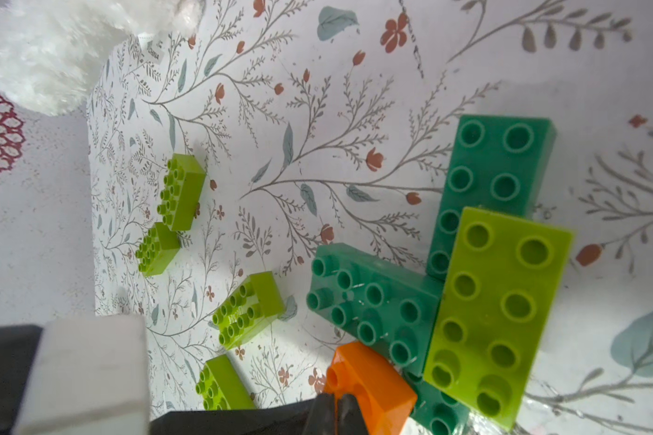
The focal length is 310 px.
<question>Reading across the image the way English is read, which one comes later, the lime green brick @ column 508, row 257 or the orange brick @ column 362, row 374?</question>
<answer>The lime green brick</answer>
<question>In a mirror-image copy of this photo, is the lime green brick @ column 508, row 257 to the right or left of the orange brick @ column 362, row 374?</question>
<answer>Left</answer>
